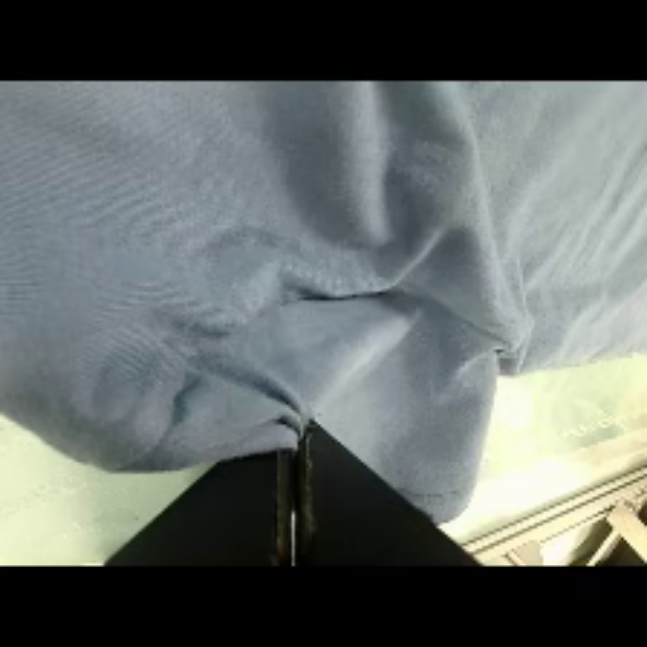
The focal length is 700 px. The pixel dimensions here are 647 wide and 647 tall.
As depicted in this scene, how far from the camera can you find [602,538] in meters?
0.579
